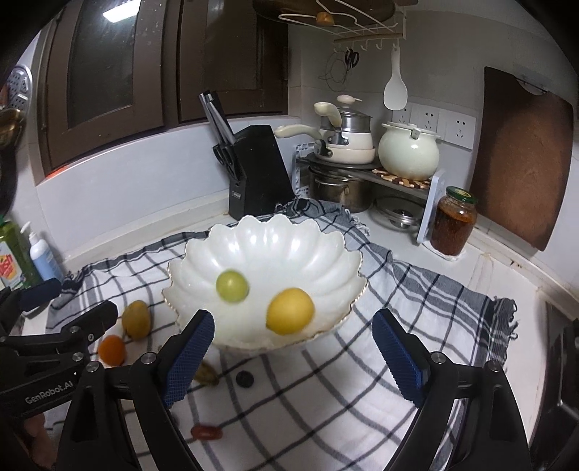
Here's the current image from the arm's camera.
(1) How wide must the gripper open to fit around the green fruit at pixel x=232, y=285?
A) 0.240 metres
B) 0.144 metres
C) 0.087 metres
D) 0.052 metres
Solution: D)
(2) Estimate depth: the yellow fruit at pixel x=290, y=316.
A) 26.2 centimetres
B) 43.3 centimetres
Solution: A)
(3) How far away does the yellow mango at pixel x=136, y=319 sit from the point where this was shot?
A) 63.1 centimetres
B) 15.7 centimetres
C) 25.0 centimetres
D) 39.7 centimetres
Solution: C)
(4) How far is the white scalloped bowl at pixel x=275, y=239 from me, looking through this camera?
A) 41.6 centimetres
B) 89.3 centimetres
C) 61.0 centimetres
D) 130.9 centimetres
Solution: A)
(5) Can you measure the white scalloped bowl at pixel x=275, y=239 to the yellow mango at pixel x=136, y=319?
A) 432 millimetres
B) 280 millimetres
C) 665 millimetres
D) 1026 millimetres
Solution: B)
